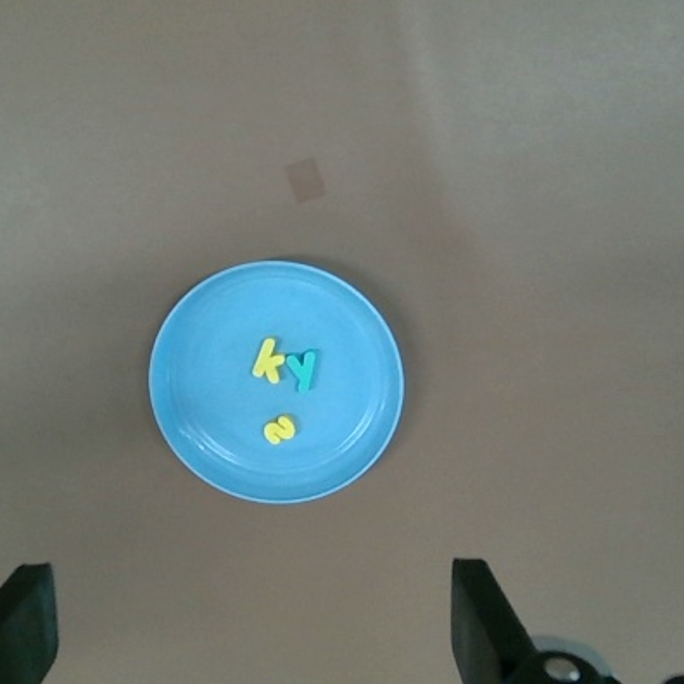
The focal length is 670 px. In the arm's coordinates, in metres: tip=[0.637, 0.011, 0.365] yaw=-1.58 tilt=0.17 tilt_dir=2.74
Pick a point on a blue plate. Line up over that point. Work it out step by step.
Blue plate: pixel (199, 417)
Going straight down, the gripper lands at: (315, 288)
Error right in the image: about -0.096 m
Error up in the image: about -0.106 m
Image right, in the arm's axes = (cos(yaw), sin(yaw)) = (cos(-1.58), sin(-1.58)) = (-0.009, -1.000)
Image up, in the arm's axes = (-sin(yaw), cos(yaw)) = (1.000, -0.009)
Move = error right * image right + error up * image up = -0.096 * (-0.009, -1.000) + (-0.106) * (1.000, -0.009) = (-0.105, 0.097) m
Target = tip + move = (0.637, 0.011) + (-0.105, 0.097) = (0.532, 0.108) m
Length of the move = sqrt((-0.105)^2 + 0.097^2) = 0.143 m
Lined up before the move (within 0.02 m)? 0.143 >= 0.02, so no
